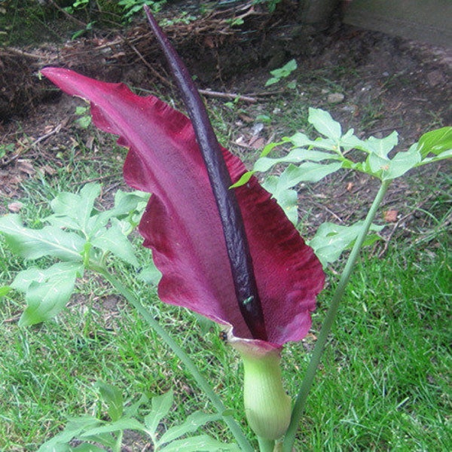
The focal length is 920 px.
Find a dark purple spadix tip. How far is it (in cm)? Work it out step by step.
Pixel: (218, 189)
Opposite edges: (146, 6), (266, 338)
Span in pixels = √((266 − 146)² + (338 − 6)²) = 353 px
Actual span ≈ 35.2 cm
Distance from the camera = focal length × actual span / span in pixels = 920 × 35.2 / 353 = 91.7 cm
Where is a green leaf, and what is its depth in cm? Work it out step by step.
Pixel: (293, 159)
Opposite edges: (254, 164), (336, 154)
Span in pixels = √((336 − 254)² + (164 − 154)²) = 83 px
Actual span ≈ 8.7 cm
Distance from the camera = focal length × actual span / span in pixels = 920 × 8.7 / 83 = 96.4 cm
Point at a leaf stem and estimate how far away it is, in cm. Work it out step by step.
Pixel: (330, 322)
Opposite edges: (282, 451), (386, 180)
Span in pixels = √((386 − 282)² + (451 − 180)²) = 290 px
Actual span ≈ 29.9 cm
Distance from the camera = focal length × actual span / span in pixels = 920 × 29.9 / 290 = 94.9 cm
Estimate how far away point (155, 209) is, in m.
0.92
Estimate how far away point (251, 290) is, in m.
0.92
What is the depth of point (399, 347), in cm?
132.5
